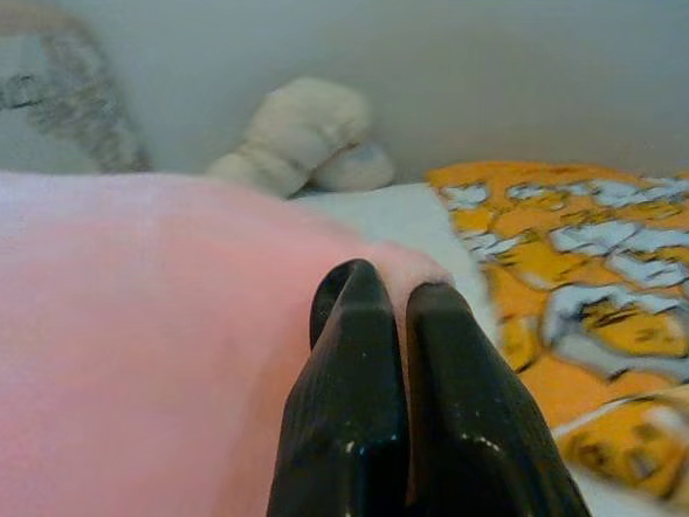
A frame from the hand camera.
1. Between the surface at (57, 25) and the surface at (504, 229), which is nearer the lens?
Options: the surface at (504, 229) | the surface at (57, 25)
the surface at (504, 229)
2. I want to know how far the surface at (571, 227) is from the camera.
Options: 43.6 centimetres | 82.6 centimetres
82.6 centimetres
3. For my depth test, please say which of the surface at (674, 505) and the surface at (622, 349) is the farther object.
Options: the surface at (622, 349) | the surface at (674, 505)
the surface at (622, 349)
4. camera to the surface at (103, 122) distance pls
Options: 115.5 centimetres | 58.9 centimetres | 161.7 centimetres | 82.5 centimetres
115.5 centimetres
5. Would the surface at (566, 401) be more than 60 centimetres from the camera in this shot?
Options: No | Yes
No
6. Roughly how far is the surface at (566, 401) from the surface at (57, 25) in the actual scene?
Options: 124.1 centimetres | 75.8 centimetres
124.1 centimetres
